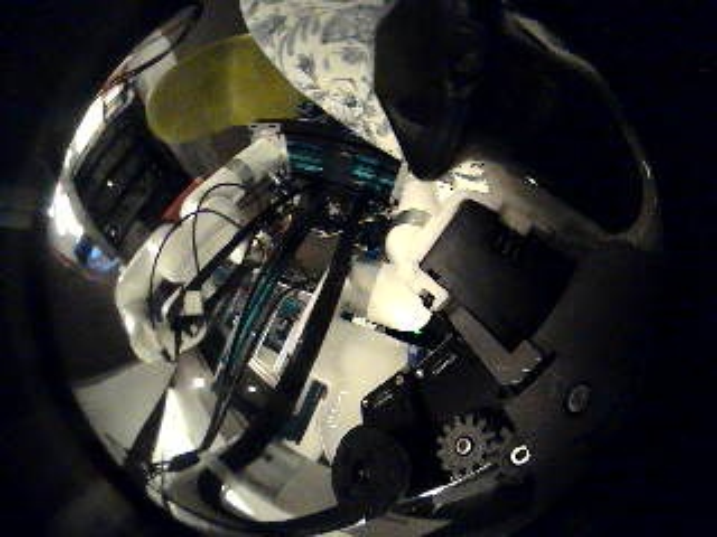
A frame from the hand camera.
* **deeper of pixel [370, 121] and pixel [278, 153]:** pixel [278, 153]
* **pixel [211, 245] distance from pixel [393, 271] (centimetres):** 34
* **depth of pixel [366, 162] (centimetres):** 39
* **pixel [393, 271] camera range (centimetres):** 25
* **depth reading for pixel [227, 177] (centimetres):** 31
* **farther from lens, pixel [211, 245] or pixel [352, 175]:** pixel [352, 175]
